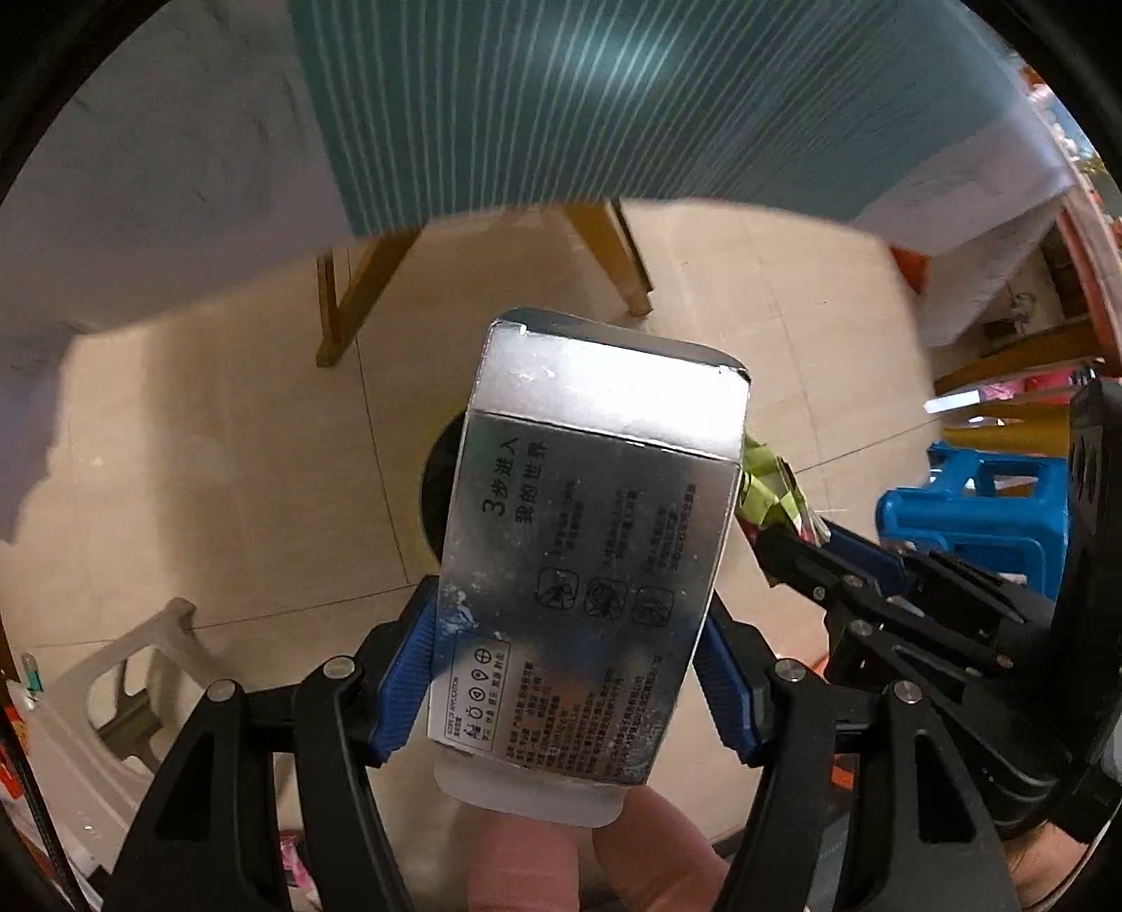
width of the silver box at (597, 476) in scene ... 5.5cm
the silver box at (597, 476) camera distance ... 8.1cm
